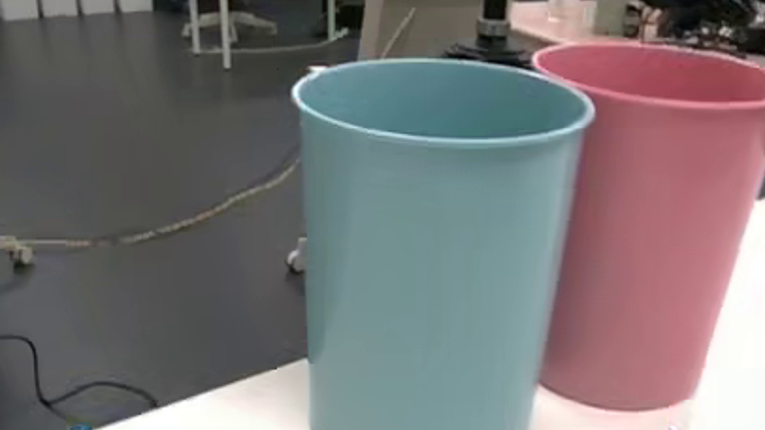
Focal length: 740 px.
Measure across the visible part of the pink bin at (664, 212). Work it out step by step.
Actual span ≈ 26.5 cm
Opposite edges: (662, 46), (662, 408)
Apparent span = 408 − 46 = 362 px
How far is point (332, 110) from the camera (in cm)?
44.7
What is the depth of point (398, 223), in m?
0.362
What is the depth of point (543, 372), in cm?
53.6
